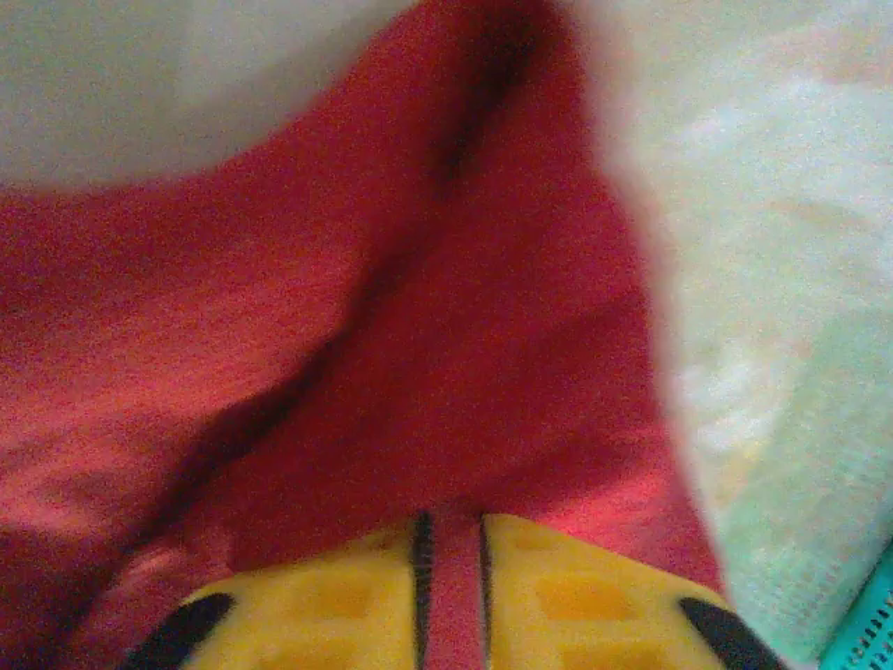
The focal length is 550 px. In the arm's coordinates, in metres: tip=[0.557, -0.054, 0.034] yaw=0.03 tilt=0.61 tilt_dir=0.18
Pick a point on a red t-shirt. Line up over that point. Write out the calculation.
Red t-shirt: at (419, 321)
Spot straight below the gripper: (411, 462)
Gap right in the image: about 0.000 m
Gap up in the image: about 0.031 m
Image right, in the arm's axes = (cos(yaw), sin(yaw)) = (cos(0.03), sin(0.03)) = (1.000, 0.030)
Image up, in the arm's axes = (-sin(yaw), cos(yaw)) = (-0.030, 1.000)
Move = gap right * image right + gap up * image up = 0.000 * (1.000, 0.030) + 0.031 * (-0.030, 1.000) = (-0.001, 0.031) m
Target = tip + move = (0.557, -0.054) + (-0.001, 0.031) = (0.556, -0.023) m
Distance to move = sqrt((-0.001)^2 + 0.031^2) = 0.031 m
Already lined up (within 0.02 m)? 0.031 >= 0.02, so no
